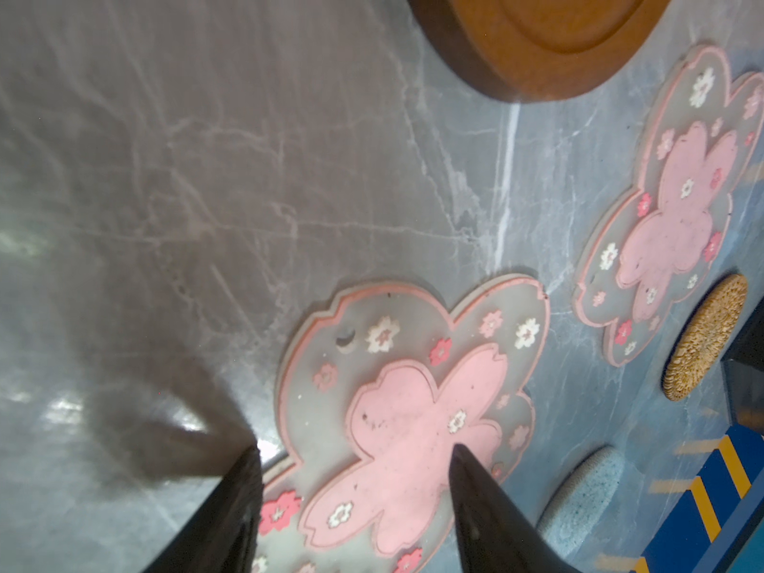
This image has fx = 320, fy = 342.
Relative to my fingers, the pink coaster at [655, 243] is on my right.
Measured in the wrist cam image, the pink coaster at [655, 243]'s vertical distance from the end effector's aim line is 3 cm up.
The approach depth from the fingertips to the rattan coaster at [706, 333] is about 14 cm.
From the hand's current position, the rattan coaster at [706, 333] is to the right.
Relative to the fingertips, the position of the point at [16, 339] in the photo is higher.
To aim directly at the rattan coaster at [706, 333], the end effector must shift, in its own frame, down.
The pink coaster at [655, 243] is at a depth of 17 cm.
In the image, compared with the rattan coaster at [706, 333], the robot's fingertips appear lower.
